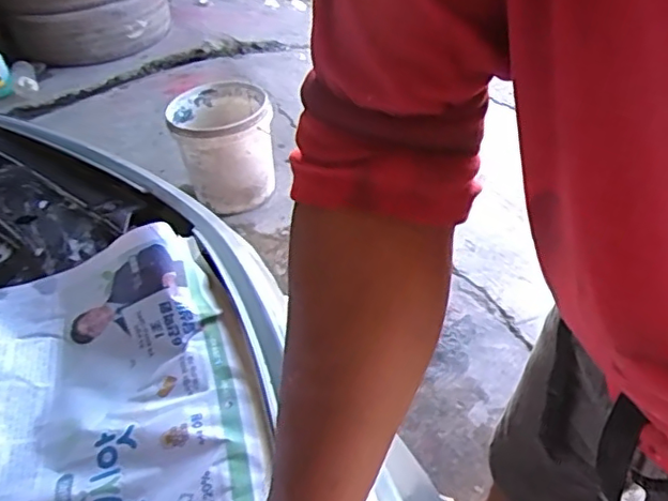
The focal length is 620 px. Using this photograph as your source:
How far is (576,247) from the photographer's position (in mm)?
305

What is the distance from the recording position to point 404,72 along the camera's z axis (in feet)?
0.918

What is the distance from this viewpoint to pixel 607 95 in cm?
23.3

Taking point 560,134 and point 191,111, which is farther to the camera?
point 191,111

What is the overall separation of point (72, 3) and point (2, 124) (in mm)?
1853

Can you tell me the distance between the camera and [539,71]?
263mm

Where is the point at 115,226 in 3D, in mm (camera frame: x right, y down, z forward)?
(-270, -32, 786)

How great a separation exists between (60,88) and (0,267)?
214.7cm

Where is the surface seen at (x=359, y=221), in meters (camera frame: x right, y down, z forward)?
(0.013, -0.015, 0.309)

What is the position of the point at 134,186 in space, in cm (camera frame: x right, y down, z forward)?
(-25.9, -8.5, 81.9)

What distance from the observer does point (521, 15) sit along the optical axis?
247mm

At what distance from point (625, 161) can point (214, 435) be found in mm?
414

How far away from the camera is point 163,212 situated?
81.2 cm

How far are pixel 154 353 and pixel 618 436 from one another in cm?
42.3

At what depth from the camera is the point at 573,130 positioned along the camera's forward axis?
0.264 m

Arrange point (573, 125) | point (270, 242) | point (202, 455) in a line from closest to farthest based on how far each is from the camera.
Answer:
1. point (573, 125)
2. point (202, 455)
3. point (270, 242)

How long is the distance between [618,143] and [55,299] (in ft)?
2.016

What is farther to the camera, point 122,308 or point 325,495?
point 122,308

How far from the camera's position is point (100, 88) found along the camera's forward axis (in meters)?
2.684

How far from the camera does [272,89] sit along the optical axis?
249.3 centimetres

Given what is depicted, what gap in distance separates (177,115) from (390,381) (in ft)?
5.515

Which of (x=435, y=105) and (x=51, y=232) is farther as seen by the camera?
(x=51, y=232)

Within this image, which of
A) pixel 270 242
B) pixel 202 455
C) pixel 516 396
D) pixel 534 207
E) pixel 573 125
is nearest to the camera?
pixel 573 125
